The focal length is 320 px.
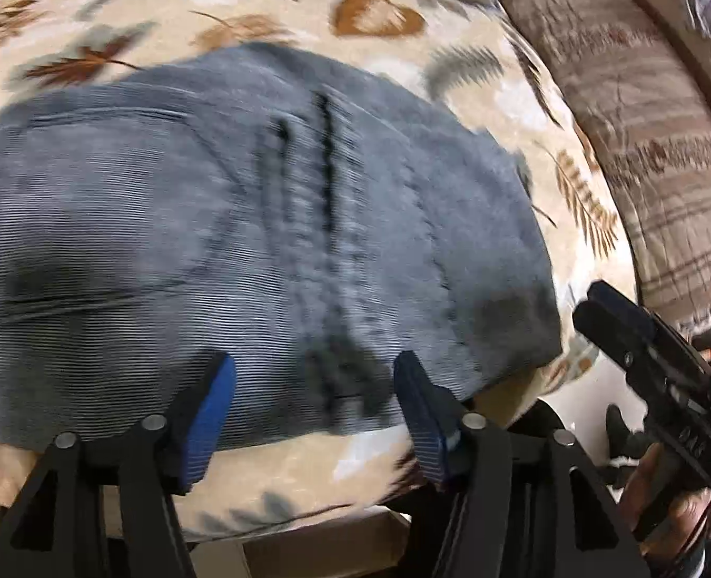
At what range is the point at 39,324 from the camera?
0.281 feet

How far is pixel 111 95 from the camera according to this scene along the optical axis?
0.11 m

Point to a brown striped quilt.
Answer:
(647, 140)

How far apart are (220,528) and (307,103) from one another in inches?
9.84

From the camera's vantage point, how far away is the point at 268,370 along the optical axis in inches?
5.21

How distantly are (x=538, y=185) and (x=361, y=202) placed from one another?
0.22 metres

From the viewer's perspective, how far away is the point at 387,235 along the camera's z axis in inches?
6.60

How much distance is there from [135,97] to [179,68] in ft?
0.13

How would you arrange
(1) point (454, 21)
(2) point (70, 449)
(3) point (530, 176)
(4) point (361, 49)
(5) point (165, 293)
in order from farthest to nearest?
(1) point (454, 21)
(3) point (530, 176)
(4) point (361, 49)
(5) point (165, 293)
(2) point (70, 449)

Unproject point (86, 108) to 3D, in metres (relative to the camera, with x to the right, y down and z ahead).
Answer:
(-0.139, -0.095, 0.105)

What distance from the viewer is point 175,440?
68 mm

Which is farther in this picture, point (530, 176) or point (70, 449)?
point (530, 176)

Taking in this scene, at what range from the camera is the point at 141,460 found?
0.185 feet

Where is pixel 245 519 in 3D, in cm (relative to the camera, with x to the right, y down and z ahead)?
(-5.5, 12.6, 13.6)

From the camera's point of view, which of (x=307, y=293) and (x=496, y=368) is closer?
(x=307, y=293)

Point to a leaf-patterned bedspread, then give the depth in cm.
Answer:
(383, 19), 27.8 cm

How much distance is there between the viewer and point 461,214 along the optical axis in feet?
0.65

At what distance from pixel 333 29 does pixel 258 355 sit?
0.30 m

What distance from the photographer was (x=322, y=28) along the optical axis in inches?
9.35
